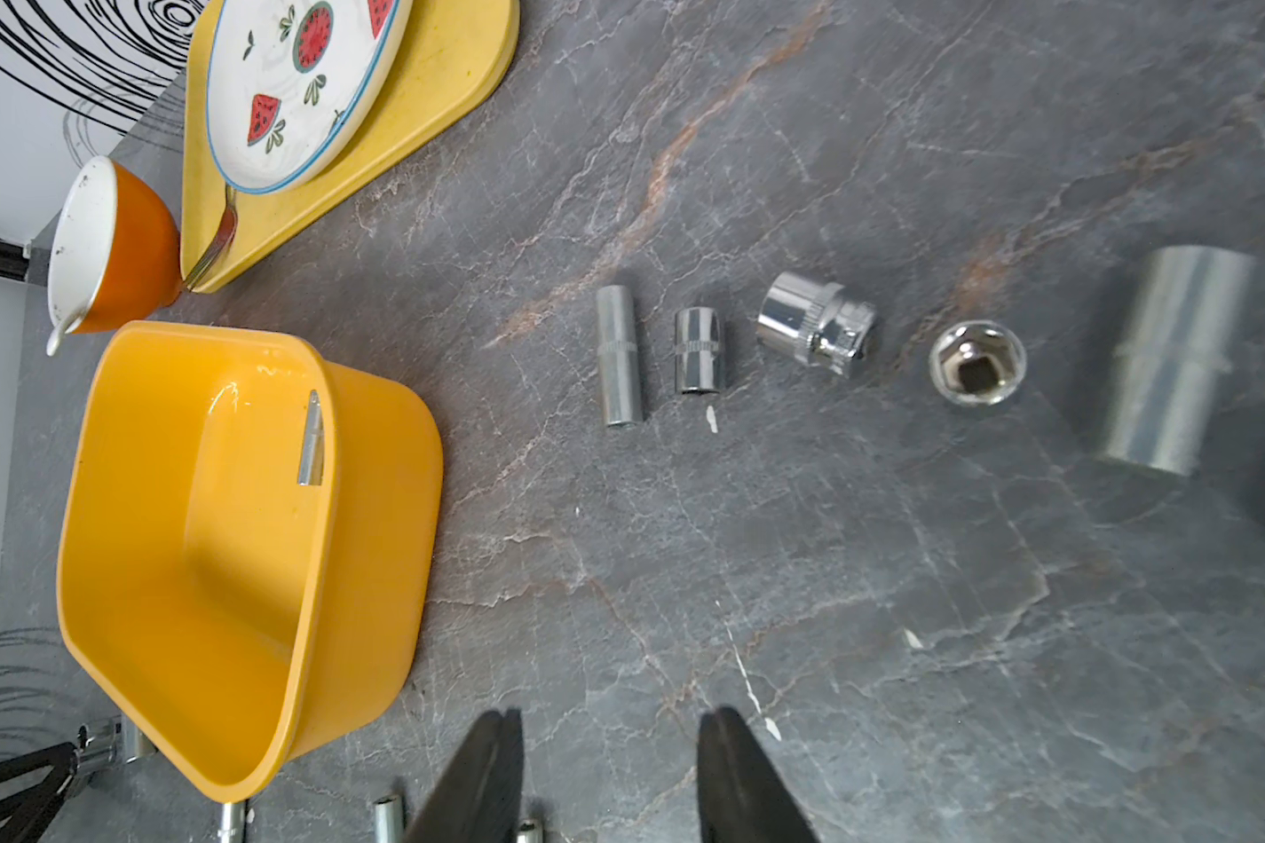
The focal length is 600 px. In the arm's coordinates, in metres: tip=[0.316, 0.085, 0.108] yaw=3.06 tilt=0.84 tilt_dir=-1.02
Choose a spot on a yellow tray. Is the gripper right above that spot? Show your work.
Yellow tray: pixel (461, 29)
Going straight down, the gripper lands at: (797, 638)
Error right in the image ≈ -0.149 m
Error up in the image ≈ 0.254 m
Image right, in the arm's axes = (cos(yaw), sin(yaw)) = (cos(3.06), sin(3.06)) = (-0.997, 0.082)
Image up, in the arm's axes = (-sin(yaw), cos(yaw)) = (-0.082, -0.997)
Move = error right * image right + error up * image up = -0.149 * (-0.997, 0.082) + 0.254 * (-0.082, -0.997) = (0.128, -0.265) m
Goal = tip + move = (0.316, 0.085) + (0.128, -0.265) = (0.444, -0.180) m
Distance to move = sqrt(0.128^2 + (-0.265)^2) = 0.294 m
Lined up (within 0.02 m)? 0.294 >= 0.02, so no
